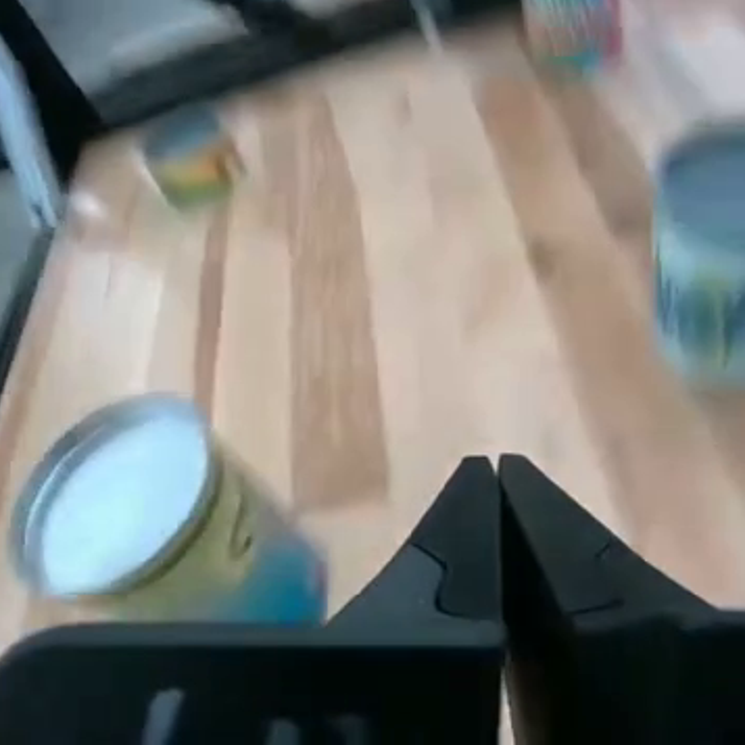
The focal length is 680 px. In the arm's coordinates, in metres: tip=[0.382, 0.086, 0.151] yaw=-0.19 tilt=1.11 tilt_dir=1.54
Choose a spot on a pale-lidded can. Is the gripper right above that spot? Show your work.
Pale-lidded can: at (153, 535)
Spot straight below the gripper: (600, 733)
Error right in the image ≈ -0.107 m
Error up in the image ≈ 0.036 m
Image right, in the arm's axes = (cos(yaw), sin(yaw)) = (cos(-0.19), sin(-0.19)) = (0.982, -0.189)
Image up, in the arm's axes = (-sin(yaw), cos(yaw)) = (0.189, 0.982)
Move = error right × image right + error up × image up = -0.107 × (0.982, -0.189) + 0.036 × (0.189, 0.982) = (-0.098, 0.056) m
Goal = tip + move = (0.382, 0.086) + (-0.098, 0.056) = (0.284, 0.142) m
Distance to move = √((-0.098)² + 0.056²) = 0.113 m
Lined up (within 0.02 m)? 0.113 ≥ 0.02, so no
